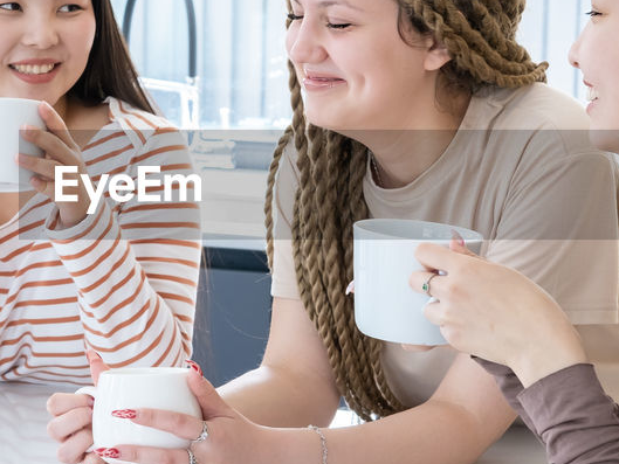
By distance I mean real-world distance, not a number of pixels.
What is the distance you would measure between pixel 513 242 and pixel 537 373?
0.37 meters

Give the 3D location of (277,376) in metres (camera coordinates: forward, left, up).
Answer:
(1.42, 0.03, -0.15)

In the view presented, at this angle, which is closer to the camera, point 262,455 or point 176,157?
point 262,455

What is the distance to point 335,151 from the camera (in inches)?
58.7

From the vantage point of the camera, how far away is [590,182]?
4.49 ft

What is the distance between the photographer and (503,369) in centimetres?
105

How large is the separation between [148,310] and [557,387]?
671mm

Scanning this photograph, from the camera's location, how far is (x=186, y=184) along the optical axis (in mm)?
1704

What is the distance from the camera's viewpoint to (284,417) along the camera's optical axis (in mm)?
1380

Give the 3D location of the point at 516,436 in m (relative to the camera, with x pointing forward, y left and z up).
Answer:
(1.40, -0.21, -0.20)

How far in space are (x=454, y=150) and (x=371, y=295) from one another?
1.32 feet

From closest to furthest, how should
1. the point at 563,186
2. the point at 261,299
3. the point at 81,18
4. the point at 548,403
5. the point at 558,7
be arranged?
the point at 548,403 < the point at 563,186 < the point at 81,18 < the point at 261,299 < the point at 558,7

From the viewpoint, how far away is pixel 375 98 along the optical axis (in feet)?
4.62

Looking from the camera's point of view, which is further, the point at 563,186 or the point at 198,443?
the point at 563,186

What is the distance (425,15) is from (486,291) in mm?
464

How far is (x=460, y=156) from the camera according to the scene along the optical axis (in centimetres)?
144

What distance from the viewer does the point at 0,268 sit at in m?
1.59

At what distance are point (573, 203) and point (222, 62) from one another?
6.51 feet

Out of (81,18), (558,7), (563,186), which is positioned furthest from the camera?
(558,7)

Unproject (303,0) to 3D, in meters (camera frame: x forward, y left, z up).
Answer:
(1.44, 0.01, 0.24)

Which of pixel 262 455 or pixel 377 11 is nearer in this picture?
pixel 262 455

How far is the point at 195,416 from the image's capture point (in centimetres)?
112

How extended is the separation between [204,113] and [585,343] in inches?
76.9
